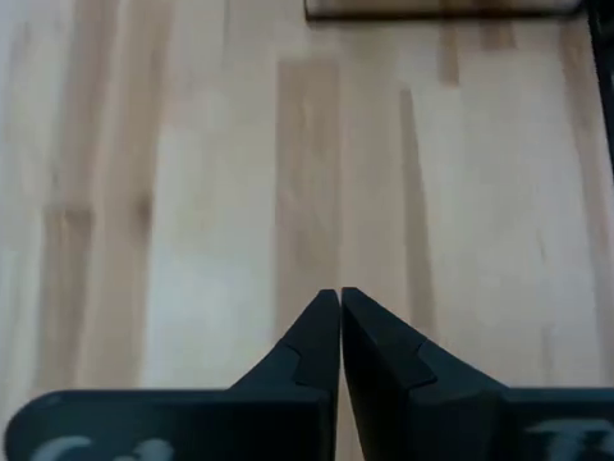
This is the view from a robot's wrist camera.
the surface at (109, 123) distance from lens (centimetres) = 31.2
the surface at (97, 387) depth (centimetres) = 26.6
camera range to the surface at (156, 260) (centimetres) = 28.5
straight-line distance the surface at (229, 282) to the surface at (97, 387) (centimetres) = 10.9
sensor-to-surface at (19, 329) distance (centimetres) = 27.8
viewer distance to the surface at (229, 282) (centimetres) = 27.9
